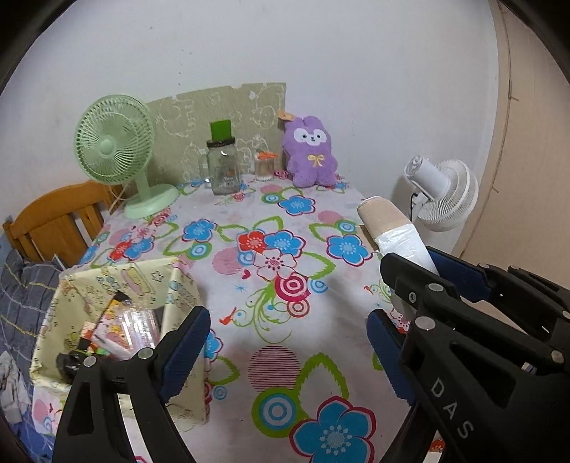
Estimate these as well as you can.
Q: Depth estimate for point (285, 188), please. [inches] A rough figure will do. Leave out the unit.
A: 22
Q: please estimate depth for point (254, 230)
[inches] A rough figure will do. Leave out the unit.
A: 16
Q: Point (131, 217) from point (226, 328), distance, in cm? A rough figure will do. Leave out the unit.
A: 44
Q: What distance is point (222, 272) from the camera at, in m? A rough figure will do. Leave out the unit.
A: 0.33
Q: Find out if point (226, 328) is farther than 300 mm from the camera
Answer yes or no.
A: no
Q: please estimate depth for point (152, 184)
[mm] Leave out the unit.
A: 595
